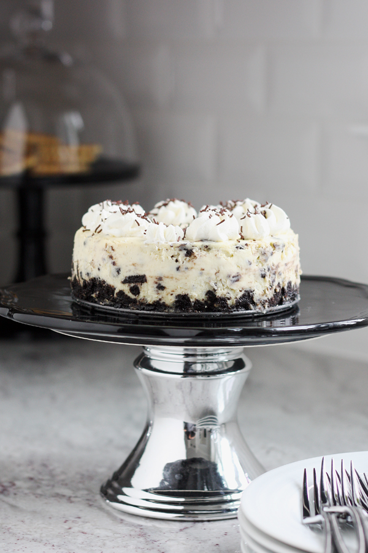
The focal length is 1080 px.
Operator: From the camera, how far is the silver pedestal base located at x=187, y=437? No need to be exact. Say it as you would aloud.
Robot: seven hundred thirty-nine millimetres
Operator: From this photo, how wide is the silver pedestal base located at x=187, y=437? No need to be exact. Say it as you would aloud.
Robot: one hundred seventeen millimetres
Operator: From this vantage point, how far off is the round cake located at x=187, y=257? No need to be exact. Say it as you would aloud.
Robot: six hundred eighty-nine millimetres
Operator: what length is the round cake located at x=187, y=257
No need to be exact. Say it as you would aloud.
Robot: one hundred forty-seven millimetres
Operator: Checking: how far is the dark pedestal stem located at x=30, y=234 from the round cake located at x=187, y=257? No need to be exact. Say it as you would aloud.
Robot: five hundred fifty-eight millimetres
